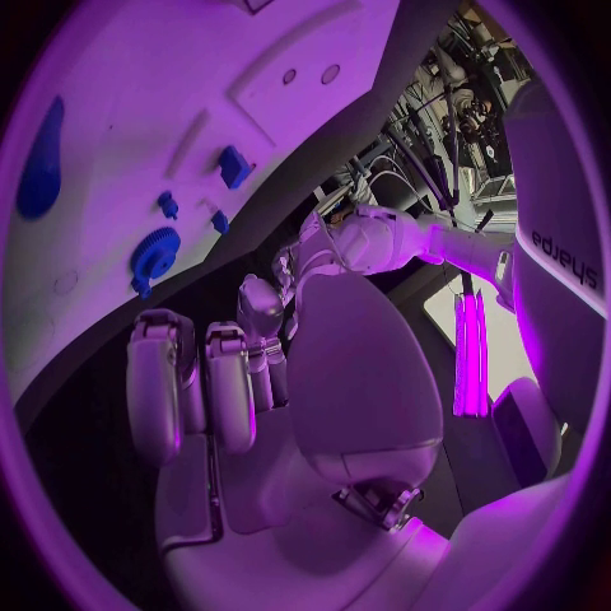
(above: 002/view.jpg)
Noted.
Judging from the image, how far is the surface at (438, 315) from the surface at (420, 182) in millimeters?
roughly 1352 mm

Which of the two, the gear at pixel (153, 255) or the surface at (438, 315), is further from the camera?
the surface at (438, 315)

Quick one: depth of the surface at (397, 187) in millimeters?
roughly 1100 mm

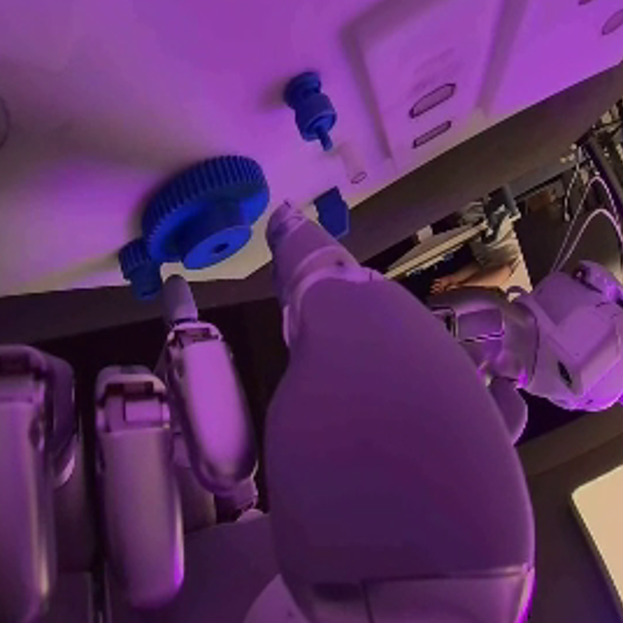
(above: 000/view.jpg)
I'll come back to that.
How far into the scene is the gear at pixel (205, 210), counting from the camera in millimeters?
roughly 126 mm

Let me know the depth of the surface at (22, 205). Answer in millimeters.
roughly 74 mm

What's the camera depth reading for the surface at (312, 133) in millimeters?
roughly 104 mm

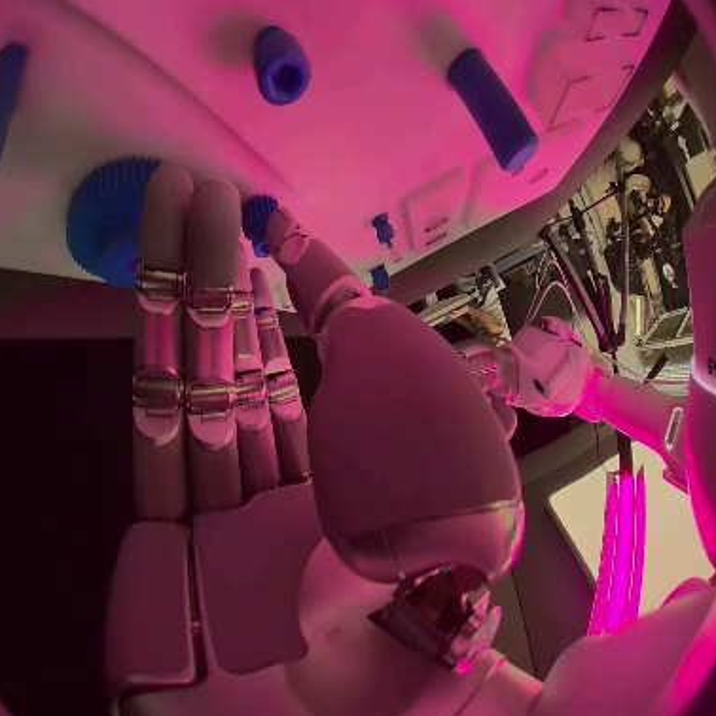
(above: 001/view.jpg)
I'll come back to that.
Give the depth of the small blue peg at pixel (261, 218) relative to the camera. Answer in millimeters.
roughly 107 mm

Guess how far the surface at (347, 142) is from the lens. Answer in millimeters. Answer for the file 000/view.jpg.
roughly 156 mm

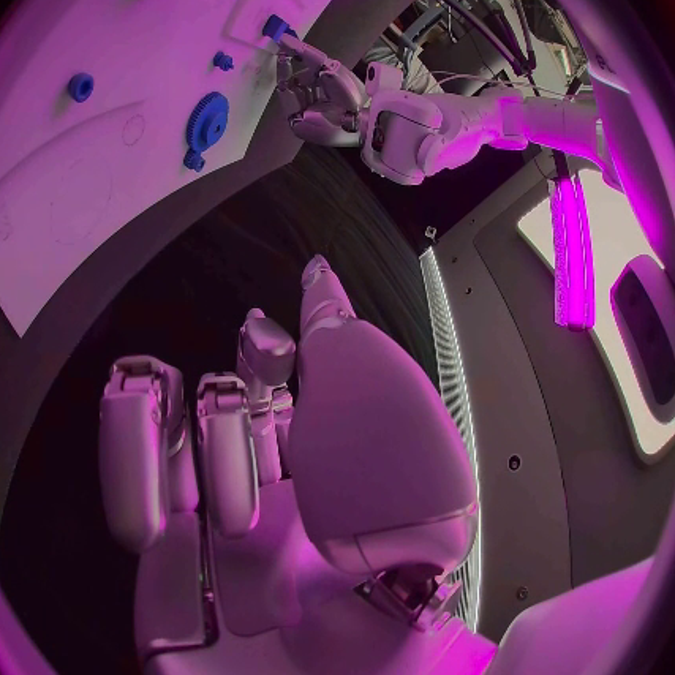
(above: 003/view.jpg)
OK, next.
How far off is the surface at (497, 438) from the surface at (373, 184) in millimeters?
roughly 2603 mm

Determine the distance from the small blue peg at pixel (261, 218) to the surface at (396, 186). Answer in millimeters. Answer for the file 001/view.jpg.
roughly 92 mm

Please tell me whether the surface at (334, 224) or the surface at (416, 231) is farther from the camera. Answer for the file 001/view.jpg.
the surface at (416, 231)

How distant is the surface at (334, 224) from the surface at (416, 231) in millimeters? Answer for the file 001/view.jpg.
roughly 87 mm

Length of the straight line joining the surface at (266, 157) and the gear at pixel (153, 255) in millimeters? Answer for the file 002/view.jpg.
roughly 161 mm

